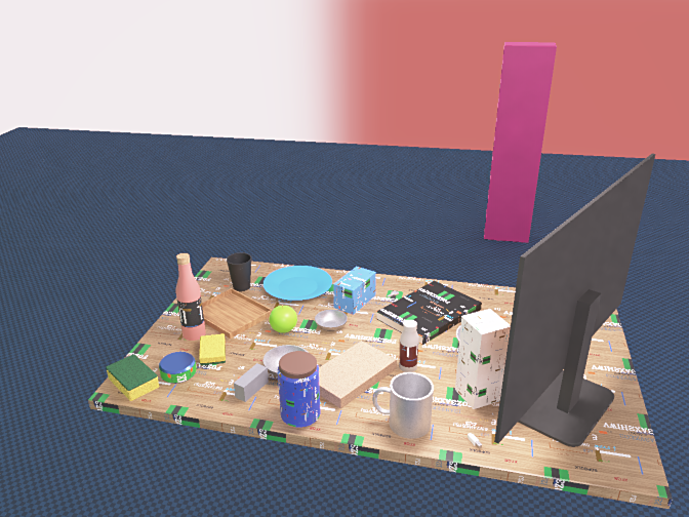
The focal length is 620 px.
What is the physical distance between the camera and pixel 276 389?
4.678ft

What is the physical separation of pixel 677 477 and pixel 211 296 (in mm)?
1819

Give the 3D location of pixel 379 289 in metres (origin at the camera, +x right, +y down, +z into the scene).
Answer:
(0.101, 0.091, 1.815)

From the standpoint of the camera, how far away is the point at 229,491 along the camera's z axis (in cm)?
226.3

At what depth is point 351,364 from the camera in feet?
4.784

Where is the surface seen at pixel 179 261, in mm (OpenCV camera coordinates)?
(-402, 7, 1504)

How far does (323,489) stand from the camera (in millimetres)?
2275

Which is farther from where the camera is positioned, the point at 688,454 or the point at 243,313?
the point at 688,454

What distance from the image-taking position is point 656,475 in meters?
1.208

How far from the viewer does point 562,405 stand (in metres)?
1.344

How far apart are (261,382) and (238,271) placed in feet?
1.438

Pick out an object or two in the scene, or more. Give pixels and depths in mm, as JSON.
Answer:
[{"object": "tray", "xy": [233, 313], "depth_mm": 1702}, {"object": "bowl", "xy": [330, 320], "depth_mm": 1666}, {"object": "book", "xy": [429, 310], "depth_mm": 1674}, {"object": "plate", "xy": [297, 282], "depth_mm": 1847}]

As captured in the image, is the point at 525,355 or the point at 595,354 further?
the point at 595,354

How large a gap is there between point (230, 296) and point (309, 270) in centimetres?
25.9

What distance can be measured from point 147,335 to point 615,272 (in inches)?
45.02

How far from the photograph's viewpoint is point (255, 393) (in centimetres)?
141.3

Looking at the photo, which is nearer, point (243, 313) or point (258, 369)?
point (258, 369)

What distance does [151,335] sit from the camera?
1.614 m
